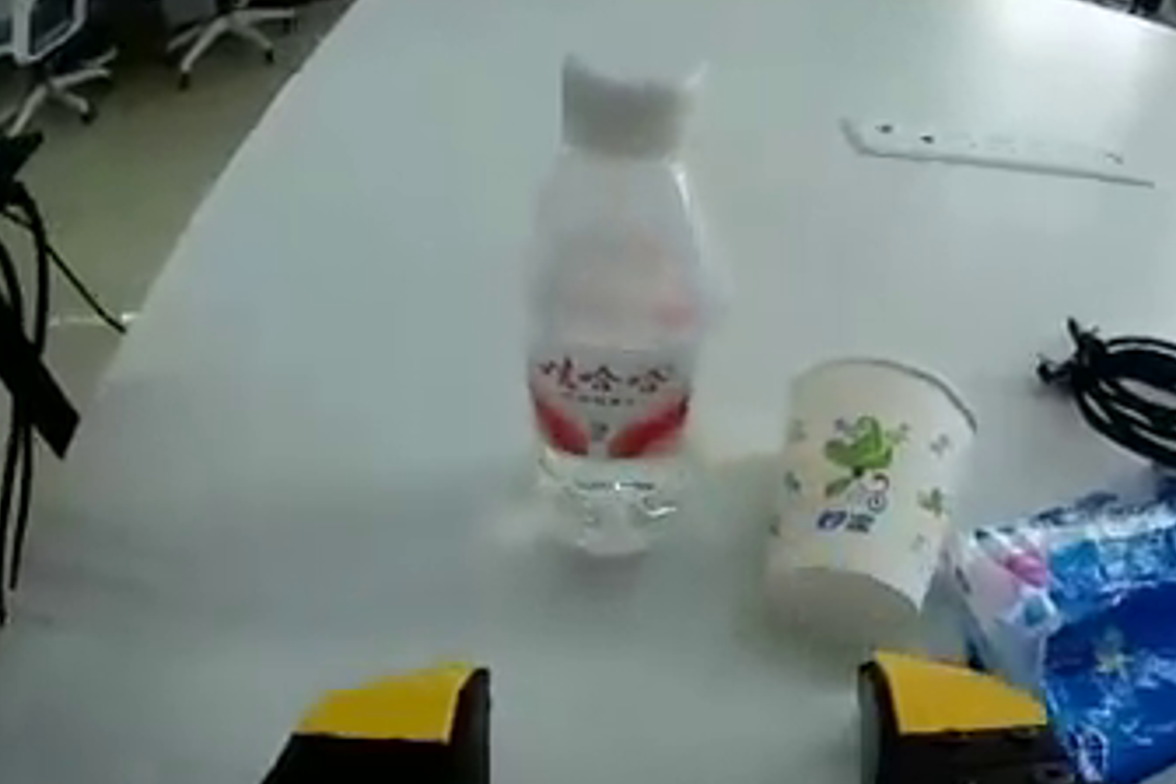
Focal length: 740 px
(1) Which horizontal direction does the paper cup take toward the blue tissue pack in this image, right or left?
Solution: right
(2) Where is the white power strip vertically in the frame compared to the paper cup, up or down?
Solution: up
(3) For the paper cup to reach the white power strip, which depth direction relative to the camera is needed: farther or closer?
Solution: farther
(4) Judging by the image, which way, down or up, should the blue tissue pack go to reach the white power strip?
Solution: up
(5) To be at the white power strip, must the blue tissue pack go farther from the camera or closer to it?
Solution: farther
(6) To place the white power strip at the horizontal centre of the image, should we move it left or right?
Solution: left
